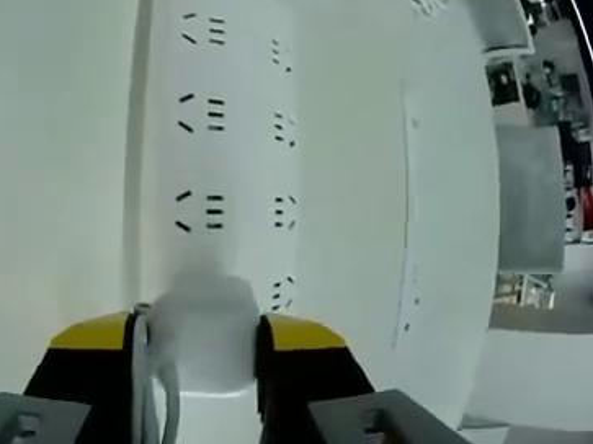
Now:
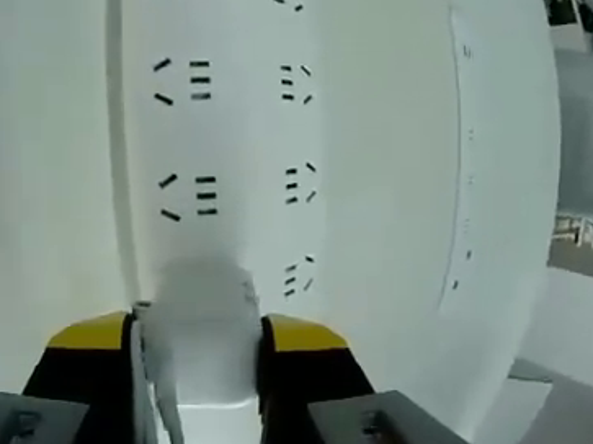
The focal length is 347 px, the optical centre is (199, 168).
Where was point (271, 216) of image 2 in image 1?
[263, 236]
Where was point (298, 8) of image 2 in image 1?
[288, 70]
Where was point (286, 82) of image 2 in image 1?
[278, 126]
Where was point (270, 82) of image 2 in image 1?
[266, 124]
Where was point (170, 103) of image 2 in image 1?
[190, 131]
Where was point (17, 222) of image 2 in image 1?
[26, 225]
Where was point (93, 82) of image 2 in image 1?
[115, 107]
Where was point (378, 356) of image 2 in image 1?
hidden
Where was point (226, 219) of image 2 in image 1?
[229, 234]
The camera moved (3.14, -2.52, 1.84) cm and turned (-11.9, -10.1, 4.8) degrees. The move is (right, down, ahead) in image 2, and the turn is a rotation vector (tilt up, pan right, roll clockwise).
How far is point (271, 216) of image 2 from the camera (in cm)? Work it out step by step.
Match in image 1: (263, 236)
Lens distortion: small
Without the rotation = (263, 236) rotated by (11.9, 10.1, -4.8) degrees = (330, 156)
Shift in y = 156 − 216 = -60 px
Pixels from centre = 156 − 168 = -12 px
Depth = (focal length × move down − pixels from centre × move ahead) / shift = (347 × (-2.52) − (-12) × 1.84) / (-60) = (-874.44 − (-22.08)) / (-60) = -852.36 / (-60) = 14.2 cm
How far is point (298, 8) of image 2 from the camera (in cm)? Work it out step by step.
Match in image 1: (288, 70)
Lens distortion: too large to triangulate
Depth by eye ≈ 14.4 cm
